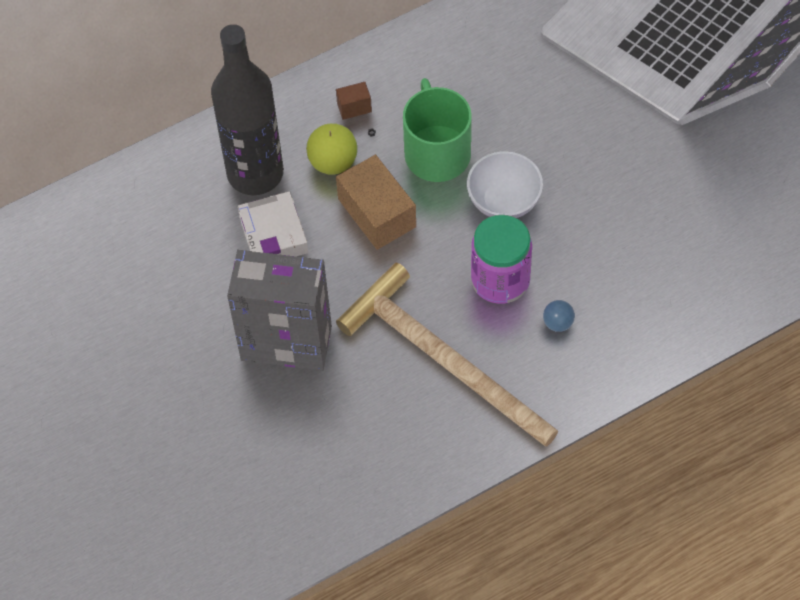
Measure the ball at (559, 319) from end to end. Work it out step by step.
True size: about 3.8 cm
Edges: (559, 300), (559, 331)
Apparent size = 331 - 300 = 31 px
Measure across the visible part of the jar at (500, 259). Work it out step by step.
True size: about 7.4 cm
Edges: (471, 259), (531, 259)
Apparent size = 531 - 471 = 60 px
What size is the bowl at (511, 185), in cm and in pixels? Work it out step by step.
True size: about 9.7 cm
Edges: (467, 185), (542, 185)
Apparent size = 542 - 467 = 75 px
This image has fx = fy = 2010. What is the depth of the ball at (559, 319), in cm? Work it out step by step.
Distance = focal length * true size / apparent size = 2010 * 3.8 / 31 = 246.4 cm
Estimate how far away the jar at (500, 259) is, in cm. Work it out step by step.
Distance = focal length * true size / apparent size = 2010 * 7.4 / 60 = 247.9 cm
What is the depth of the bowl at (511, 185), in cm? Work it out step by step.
Distance = focal length * true size / apparent size = 2010 * 9.7 / 75 = 260.0 cm
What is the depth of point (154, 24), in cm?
284.1
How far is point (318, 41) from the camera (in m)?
3.086
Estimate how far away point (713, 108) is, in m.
2.574
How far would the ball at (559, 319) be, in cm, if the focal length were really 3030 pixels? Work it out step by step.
Distance = focal length * true size / apparent size = 3030 * 3.8 / 31 = 371.4 cm
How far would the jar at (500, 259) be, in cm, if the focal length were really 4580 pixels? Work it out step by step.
Distance = focal length * true size / apparent size = 4580 * 7.4 / 60 = 564.9 cm
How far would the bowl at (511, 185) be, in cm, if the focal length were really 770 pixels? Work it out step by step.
Distance = focal length * true size / apparent size = 770 * 9.7 / 75 = 99.6 cm
